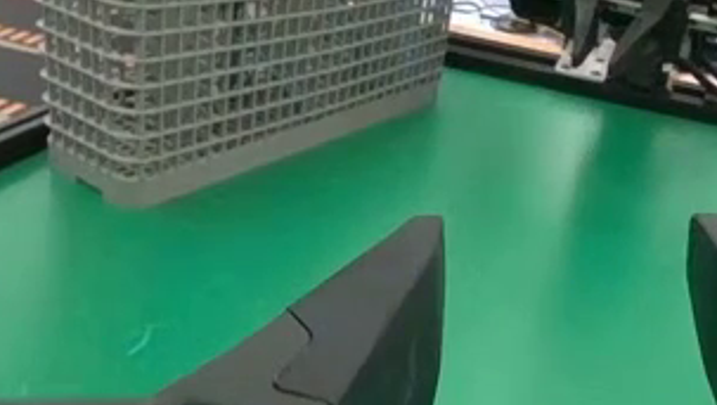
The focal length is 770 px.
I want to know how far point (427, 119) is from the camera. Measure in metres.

0.639 m

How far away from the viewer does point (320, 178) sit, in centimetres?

52.7 cm

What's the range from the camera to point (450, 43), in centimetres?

81.6 cm

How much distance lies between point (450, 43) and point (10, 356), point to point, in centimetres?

56.5 cm

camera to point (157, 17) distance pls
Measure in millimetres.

429 mm

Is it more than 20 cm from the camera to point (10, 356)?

yes

